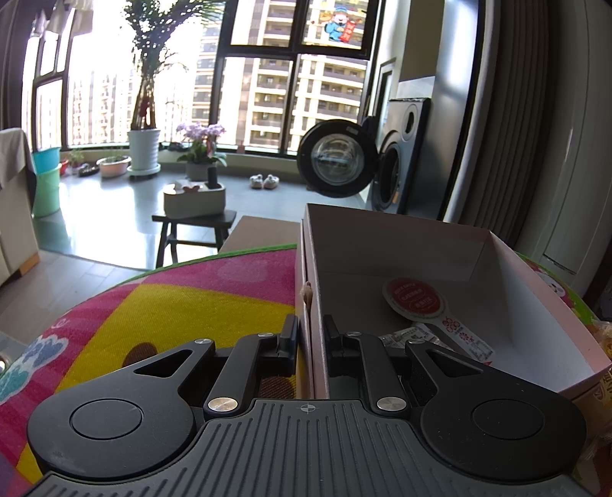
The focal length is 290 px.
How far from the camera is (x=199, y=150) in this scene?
6.729 ft

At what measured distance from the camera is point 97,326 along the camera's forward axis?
16.7cm

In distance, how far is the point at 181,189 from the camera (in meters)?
0.954

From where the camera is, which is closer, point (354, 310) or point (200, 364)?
point (200, 364)

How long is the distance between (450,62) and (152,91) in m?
2.240

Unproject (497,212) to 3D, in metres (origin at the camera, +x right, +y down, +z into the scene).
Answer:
(0.624, -0.131, 0.780)

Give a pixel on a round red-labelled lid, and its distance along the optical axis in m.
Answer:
(415,298), 0.224 m

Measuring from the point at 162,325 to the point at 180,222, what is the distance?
89.0cm

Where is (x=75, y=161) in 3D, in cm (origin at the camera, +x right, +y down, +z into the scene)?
(-244.9, -96.6, 216.7)

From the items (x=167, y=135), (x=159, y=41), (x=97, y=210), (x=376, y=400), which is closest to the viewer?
(x=376, y=400)

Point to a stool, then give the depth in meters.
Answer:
(195, 222), 0.988 meters

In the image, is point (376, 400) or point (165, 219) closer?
point (376, 400)

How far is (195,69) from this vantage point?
6.787ft

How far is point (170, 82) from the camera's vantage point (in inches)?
81.75

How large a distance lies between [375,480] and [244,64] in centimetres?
273.2

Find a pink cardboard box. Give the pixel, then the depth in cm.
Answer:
(421,245), 25.0 cm

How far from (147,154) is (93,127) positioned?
1177 mm

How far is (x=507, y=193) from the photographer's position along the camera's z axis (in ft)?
2.450

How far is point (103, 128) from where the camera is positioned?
2272mm

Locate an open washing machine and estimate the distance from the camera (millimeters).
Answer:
(337,164), 1720 millimeters

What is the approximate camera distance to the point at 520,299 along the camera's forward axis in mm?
196
